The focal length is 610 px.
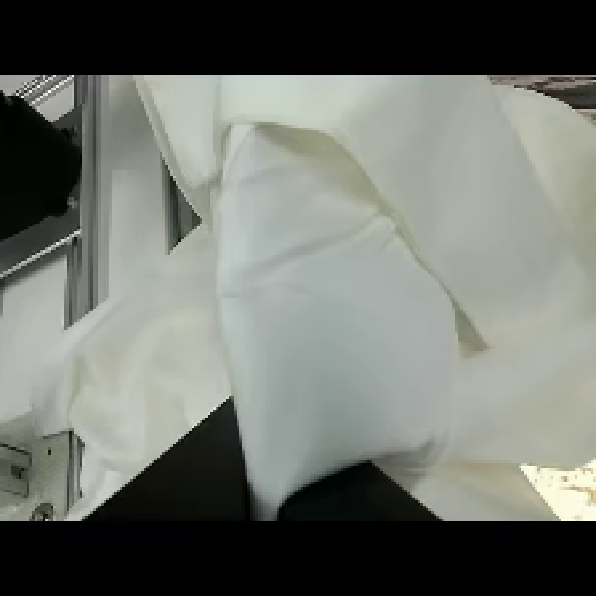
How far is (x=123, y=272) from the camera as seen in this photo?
1.740 ft

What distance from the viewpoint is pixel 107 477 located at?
427mm

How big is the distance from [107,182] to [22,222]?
9.3cm

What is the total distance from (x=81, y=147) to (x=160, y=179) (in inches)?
5.36

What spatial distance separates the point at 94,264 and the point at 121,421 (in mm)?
178

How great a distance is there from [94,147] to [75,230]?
0.123m

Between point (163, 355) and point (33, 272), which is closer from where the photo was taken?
point (163, 355)

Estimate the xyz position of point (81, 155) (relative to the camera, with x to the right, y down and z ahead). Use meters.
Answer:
(-0.184, -0.182, 0.633)

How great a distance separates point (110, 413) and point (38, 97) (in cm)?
52.0

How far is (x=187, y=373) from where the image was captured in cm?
43.0

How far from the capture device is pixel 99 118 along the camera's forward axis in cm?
67.6

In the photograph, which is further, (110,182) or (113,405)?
(110,182)

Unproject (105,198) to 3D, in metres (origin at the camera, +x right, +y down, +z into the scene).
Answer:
(-0.151, -0.130, 0.600)

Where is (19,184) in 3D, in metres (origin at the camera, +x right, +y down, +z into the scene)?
(-0.225, -0.138, 0.576)

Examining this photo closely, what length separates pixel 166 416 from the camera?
422 millimetres

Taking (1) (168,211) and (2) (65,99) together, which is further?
(2) (65,99)

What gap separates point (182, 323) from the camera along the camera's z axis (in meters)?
0.450

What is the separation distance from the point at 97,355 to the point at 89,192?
223 mm

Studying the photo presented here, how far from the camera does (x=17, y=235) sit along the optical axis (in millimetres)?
619

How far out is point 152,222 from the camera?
54.4 cm

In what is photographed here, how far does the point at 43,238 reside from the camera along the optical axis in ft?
1.952
